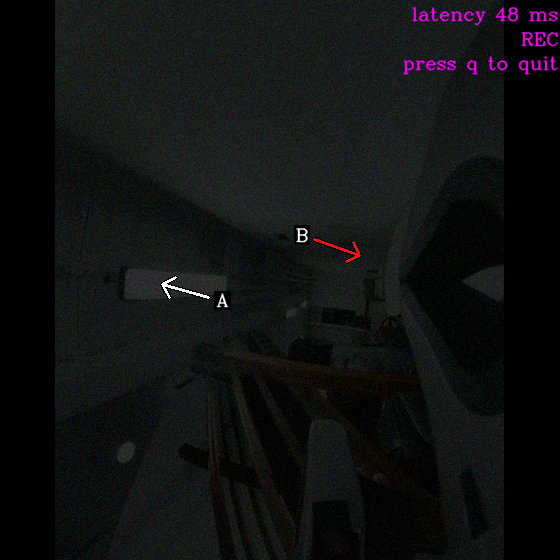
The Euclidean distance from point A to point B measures 8.0 ft.
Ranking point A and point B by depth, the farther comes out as point B.
